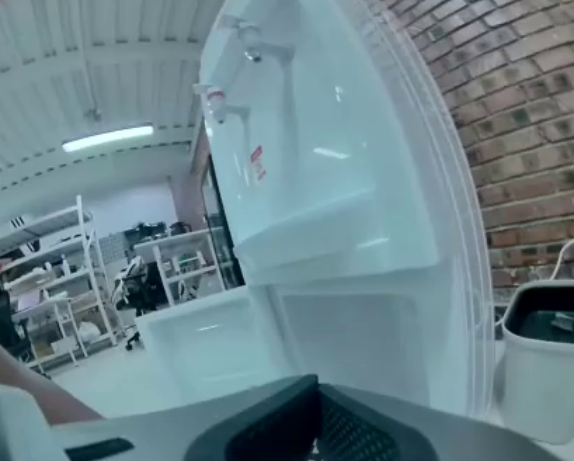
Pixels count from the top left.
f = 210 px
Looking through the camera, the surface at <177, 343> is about 14.3 in away.
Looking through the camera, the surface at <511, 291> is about 14.8 in away.
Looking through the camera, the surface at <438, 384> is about 5.1 in away.
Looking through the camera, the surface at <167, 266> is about 53.8 in away.
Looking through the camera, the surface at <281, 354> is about 12.7 in away.
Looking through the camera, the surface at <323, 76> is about 6.2 in away.
